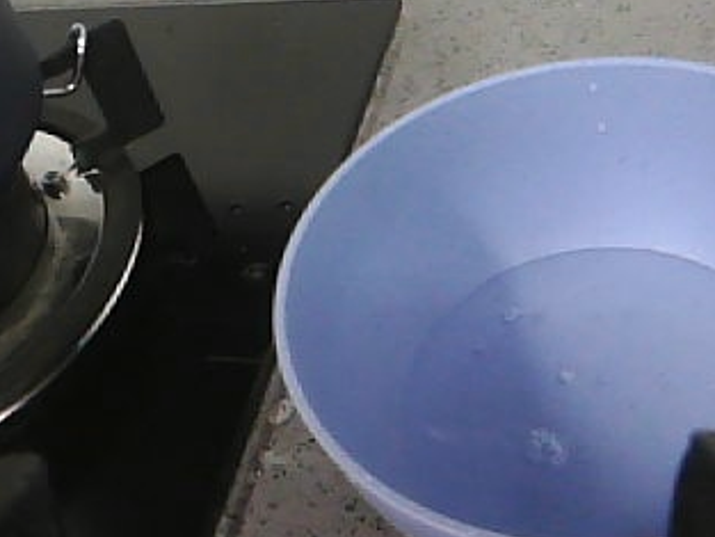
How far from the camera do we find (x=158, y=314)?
37.5 cm

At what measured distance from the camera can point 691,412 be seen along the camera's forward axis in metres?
0.299

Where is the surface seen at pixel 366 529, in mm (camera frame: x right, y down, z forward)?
(3, 71, 308)

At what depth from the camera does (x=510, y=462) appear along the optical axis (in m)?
0.299

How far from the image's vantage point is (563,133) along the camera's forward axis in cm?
31.2

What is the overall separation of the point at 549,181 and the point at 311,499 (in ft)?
0.369

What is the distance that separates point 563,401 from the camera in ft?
1.016

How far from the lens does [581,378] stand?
31.3cm

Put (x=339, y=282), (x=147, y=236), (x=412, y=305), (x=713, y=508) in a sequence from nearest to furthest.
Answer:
1. (x=713, y=508)
2. (x=339, y=282)
3. (x=412, y=305)
4. (x=147, y=236)

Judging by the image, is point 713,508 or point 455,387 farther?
point 455,387

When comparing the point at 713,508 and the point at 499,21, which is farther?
the point at 499,21

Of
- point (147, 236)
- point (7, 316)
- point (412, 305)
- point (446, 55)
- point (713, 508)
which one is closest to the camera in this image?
point (713, 508)

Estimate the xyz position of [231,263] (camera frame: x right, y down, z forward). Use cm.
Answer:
(-4.3, -0.2, 38.3)

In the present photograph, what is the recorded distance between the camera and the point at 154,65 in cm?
47.6

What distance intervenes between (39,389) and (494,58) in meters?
0.211

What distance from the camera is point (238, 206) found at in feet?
1.321

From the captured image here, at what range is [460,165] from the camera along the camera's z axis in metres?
0.312

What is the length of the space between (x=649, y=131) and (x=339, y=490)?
0.132m

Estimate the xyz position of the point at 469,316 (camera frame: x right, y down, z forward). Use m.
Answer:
(0.033, 0.014, 0.325)

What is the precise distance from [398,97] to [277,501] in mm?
178

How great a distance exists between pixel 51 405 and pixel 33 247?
0.193 feet

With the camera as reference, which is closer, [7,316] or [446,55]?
[7,316]
